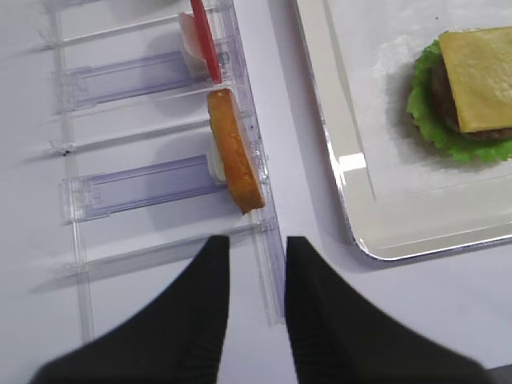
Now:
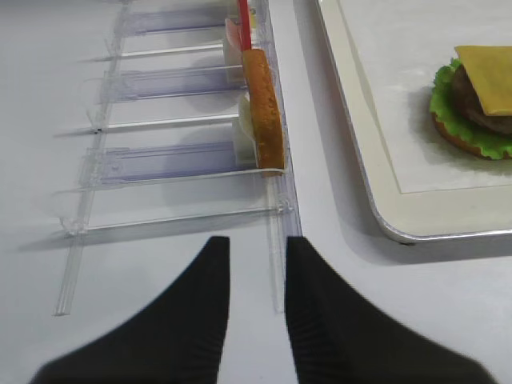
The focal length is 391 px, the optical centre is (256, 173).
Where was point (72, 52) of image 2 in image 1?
[5, 41]
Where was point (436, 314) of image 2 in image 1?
[401, 315]
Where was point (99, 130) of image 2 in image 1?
[67, 152]
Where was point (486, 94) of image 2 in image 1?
[463, 106]
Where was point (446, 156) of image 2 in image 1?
[420, 154]
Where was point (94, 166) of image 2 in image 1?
[74, 194]
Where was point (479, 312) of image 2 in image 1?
[436, 309]
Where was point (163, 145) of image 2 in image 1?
[138, 163]
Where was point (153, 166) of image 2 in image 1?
[133, 190]
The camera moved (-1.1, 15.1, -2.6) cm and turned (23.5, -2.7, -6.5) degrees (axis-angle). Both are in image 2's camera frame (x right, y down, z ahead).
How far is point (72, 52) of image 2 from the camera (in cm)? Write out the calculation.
In image 1: (5, 41)
Lens distortion: small
Corrected for the turn = (5, 41) rotated by (-23.5, 2.7, 6.5) degrees = (51, 183)
Parallax in y = 183 - 52 = 131 px
Pixels from centre = 183 - 173 = 10 px
Depth = (focal length · move down - pixels from centre · move ahead) / parallax = (391 · 15.1 - 10 · (-2.6)) / 131 = (5904.1 - (-26)) / 131 = 5930.1 / 131 = 45.3 cm
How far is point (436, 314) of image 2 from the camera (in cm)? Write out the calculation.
In image 1: (401, 315)
Lens distortion: small
Corrected for the turn = (401, 315) rotated by (-23.5, 2.7, 6.5) degrees = (438, 575)
Parallax in y = 575 - 314 = 261 px
Pixels from centre = 575 - 173 = 402 px
Depth = (focal length · move down - pixels from centre · move ahead) / parallax = (391 · 15.1 - 402 · (-2.6)) / 261 = (5904.1 - (-1045.2)) / 261 = 6949.3 / 261 = 26.6 cm
